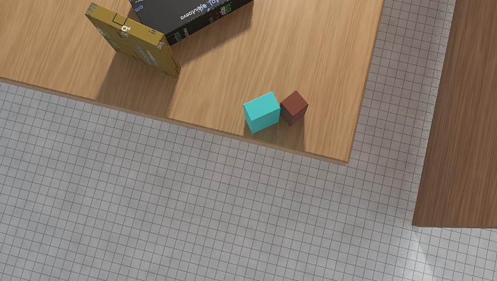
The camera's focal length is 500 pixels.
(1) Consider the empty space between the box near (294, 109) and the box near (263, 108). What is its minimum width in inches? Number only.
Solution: 0.2
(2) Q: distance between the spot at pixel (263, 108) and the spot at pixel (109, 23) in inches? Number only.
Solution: 7.3
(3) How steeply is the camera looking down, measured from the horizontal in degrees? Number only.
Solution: 80
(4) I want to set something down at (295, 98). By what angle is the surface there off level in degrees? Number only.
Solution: 0
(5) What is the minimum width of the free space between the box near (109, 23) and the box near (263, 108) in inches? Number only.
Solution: 4.0
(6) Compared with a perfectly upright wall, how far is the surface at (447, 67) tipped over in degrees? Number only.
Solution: 0
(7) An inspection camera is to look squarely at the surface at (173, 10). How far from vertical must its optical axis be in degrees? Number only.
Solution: 0
